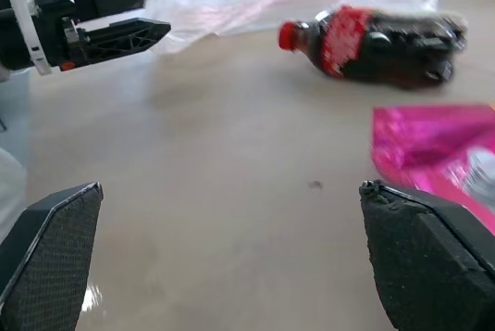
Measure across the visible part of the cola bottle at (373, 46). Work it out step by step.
Real span ~ 14.6 cm
Edges: (280, 39), (454, 53)
Span in pixels = sqrt((454 - 280)**2 + (53 - 39)**2) = 175 px
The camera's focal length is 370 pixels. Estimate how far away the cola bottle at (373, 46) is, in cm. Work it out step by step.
Depth = focal length * real span / span in pixels = 370 * 14.6 / 175 = 30.9 cm
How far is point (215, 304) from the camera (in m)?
0.177
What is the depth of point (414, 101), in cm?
29.6
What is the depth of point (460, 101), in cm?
28.6
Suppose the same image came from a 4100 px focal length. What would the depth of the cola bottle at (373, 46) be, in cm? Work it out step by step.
Depth = focal length * real span / span in pixels = 4100 * 14.6 / 175 = 342.1 cm
